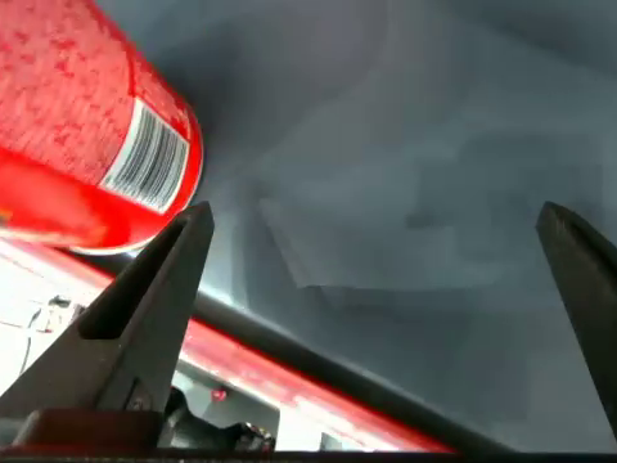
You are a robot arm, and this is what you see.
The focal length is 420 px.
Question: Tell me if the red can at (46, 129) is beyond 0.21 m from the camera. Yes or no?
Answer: No.

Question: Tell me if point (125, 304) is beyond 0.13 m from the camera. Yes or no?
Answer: No.

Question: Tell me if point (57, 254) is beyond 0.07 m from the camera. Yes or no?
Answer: Yes.

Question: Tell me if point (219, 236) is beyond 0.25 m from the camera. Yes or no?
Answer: No.

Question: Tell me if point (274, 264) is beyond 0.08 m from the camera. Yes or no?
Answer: Yes.

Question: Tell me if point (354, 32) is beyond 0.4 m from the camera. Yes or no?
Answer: No.

